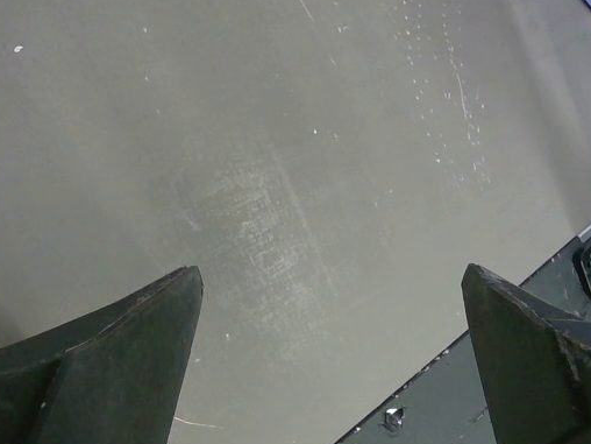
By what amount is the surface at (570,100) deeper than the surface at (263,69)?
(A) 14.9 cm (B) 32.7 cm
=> (A)
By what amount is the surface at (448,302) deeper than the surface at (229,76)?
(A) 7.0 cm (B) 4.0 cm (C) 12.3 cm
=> (A)
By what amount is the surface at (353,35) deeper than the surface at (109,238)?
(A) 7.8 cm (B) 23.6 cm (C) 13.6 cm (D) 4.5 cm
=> (A)
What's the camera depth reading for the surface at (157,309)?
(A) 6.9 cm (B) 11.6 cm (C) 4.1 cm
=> (B)
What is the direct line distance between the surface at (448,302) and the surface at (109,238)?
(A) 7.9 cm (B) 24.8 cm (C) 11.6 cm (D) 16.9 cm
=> (B)
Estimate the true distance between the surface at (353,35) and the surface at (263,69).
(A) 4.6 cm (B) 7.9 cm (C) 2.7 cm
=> (B)
